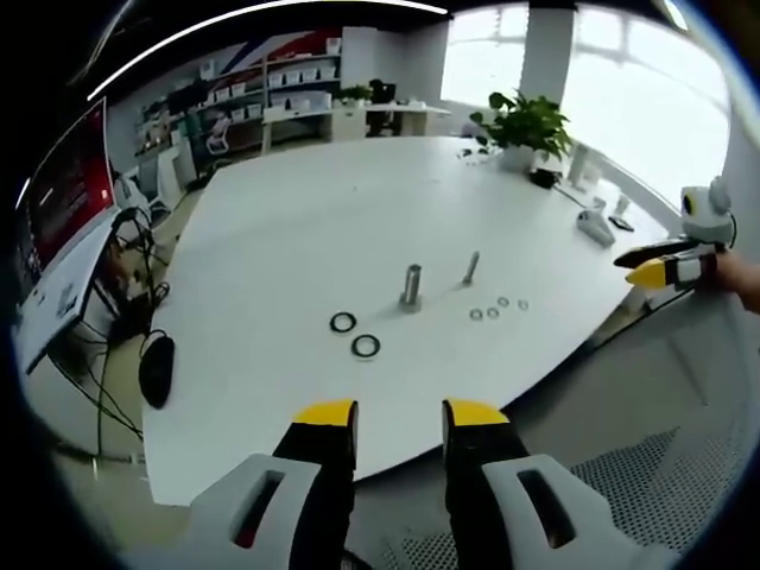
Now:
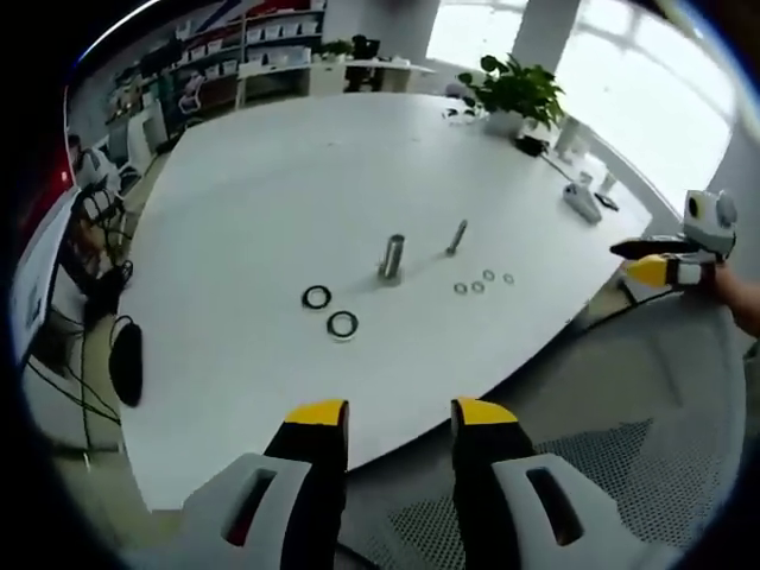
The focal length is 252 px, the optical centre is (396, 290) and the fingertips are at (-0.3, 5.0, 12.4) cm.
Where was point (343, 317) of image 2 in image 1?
[367, 340]
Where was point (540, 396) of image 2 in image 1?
[557, 411]
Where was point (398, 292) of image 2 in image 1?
[418, 318]
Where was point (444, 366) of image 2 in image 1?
[460, 383]
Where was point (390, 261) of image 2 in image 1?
[409, 290]
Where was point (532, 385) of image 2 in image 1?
[548, 401]
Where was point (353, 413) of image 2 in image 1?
[362, 415]
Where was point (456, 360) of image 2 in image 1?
[472, 378]
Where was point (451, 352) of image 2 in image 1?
[467, 371]
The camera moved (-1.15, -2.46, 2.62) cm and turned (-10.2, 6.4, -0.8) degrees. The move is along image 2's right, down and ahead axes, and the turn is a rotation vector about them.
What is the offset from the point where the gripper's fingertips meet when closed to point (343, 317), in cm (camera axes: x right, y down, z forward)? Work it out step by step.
In image 1: (367, 340)
Lens distortion: small
With the camera's turn undone = (367, 340) rotated by (10.2, -6.4, 0.8) degrees = (338, 294)
Parallax in y = 294 - 317 = -23 px
Pixels from centre = 294 - 290 = 4 px
Depth = (focal length * move down - pixels from centre * move ahead) / parallax = (252 * (-2.46) - 4 * 2.62) / (-23) = (-619.92 - 10.48) / (-23) = -630.4 / (-23) = 27.4 cm
Right of the camera = (x - centre x) * depth / focal length = (343 - 396) * 27.4 / 252 = -5.8 cm
Down from the camera = (y - centre y) * depth / focal length = (317 - 290) * 27.4 / 252 = 2.9 cm
Offset = (right, down, depth) - fingertips = (-5.8, 2.9, 27.4) - (-0.3, 5.0, 12.4) = (-5.5, -2.1, 15.0) cm
Would the fingertips close on that exact spot? no
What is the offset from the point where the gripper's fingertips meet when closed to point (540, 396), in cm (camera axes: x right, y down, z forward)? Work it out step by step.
In image 1: (557, 411)
Lens distortion: too large to triangulate
Depth by eye ≈ 26.1 cm
Right of the camera ≈ 18.3 cm
Down from the camera ≈ 13.4 cm
Offset = (right, down, depth) - fingertips = (18.3, 13.4, 26.1) - (-0.3, 5.0, 12.4) = (18.6, 8.4, 13.7) cm
Would the fingertips close on that exact spot? no
